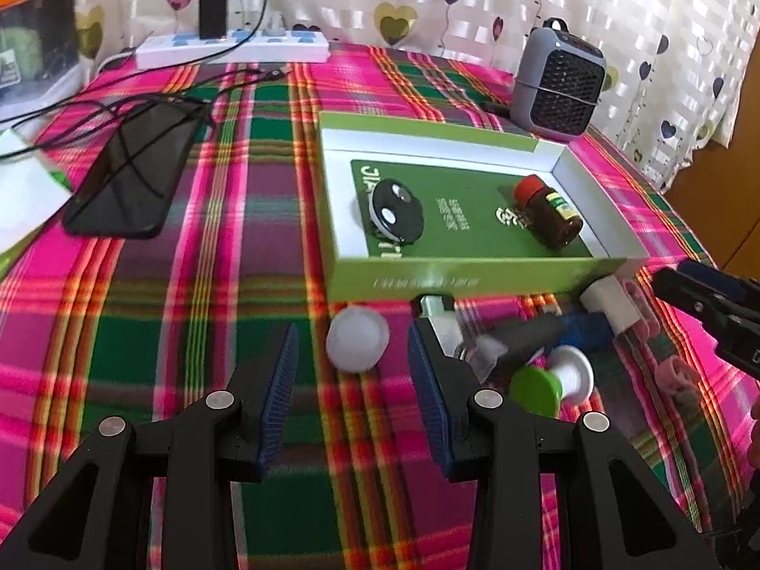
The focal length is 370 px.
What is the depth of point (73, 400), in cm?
12.3
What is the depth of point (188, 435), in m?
0.06
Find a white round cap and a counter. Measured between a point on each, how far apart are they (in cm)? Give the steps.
White round cap: at (357, 338), depth ≈ 15.7 cm
Counter: at (183, 307), depth ≈ 17.2 cm
Offset across the image ≈ 8.9 cm
Depth offset = 17.2 - 15.7 = 1.5 cm
Straight-line distance = √(offset across the image² + depth offset²) = √(8.9² + 1.5²) = 9.0 cm
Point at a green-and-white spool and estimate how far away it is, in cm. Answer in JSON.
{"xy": [550, 381], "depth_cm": 13.5}
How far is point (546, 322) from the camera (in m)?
0.17
